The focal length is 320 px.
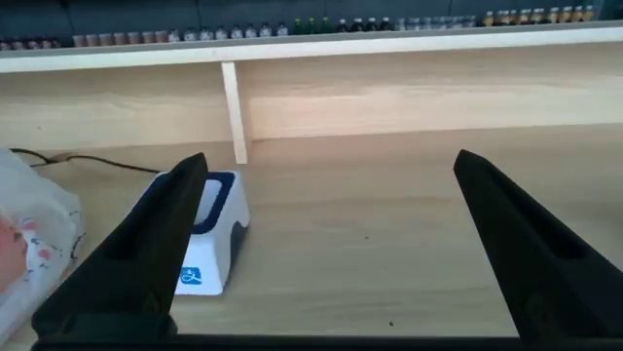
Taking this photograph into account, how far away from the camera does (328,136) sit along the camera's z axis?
0.597 metres

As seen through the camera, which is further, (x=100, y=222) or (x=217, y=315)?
(x=100, y=222)

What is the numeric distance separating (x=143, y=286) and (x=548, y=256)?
9.5 centimetres

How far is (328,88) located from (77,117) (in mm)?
452

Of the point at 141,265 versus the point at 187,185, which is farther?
the point at 187,185

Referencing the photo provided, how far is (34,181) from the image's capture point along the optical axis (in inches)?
13.81

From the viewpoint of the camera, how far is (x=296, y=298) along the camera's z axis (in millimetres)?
278

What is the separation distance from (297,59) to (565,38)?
390 millimetres

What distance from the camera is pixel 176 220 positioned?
9.4 cm

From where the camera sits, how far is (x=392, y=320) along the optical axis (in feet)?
0.842

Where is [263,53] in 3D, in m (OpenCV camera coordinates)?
(-0.069, -0.172, 0.439)

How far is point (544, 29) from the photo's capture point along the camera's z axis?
1.514ft

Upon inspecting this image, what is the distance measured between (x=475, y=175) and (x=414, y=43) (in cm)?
39.1

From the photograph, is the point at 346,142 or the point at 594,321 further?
the point at 346,142

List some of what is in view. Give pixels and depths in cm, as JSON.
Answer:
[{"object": "scanner", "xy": [222, 229], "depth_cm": 28.4}]

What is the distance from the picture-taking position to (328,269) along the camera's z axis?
0.305m

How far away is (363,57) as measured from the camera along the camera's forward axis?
21.10 inches

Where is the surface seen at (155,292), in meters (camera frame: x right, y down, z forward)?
(-0.039, 0.028, 0.079)
